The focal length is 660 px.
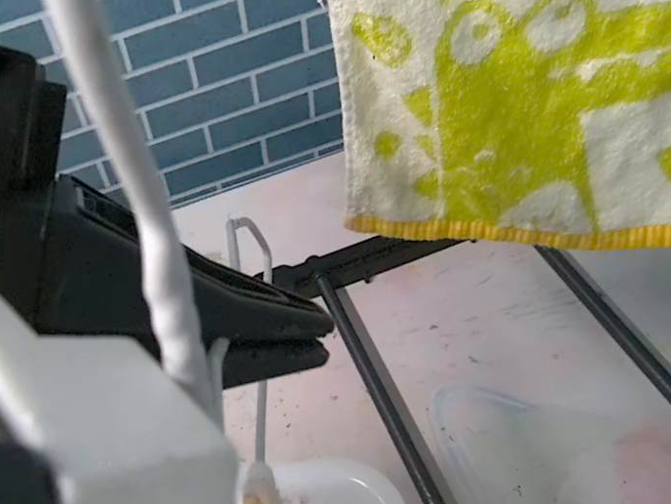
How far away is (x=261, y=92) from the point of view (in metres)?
0.725

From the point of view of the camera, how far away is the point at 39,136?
0.126 meters

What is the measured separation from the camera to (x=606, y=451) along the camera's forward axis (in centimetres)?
50.2

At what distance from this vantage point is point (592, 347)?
560 mm

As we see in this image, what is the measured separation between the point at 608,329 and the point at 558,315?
0.036 meters

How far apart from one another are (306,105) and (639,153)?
0.451 m

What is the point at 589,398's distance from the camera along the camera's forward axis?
53.1cm

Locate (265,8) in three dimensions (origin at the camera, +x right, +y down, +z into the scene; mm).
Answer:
(-75, -230, 667)

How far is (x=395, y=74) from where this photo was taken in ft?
1.157

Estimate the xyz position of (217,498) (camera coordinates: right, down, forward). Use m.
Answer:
(-0.012, 0.023, 0.065)

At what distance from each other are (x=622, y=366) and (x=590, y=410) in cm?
4.7

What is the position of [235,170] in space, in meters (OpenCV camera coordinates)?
(-0.123, -0.090, 0.775)

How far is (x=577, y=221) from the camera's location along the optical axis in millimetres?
394

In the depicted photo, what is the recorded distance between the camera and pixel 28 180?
121 mm

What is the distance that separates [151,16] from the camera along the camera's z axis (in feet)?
2.034

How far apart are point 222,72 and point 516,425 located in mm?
422
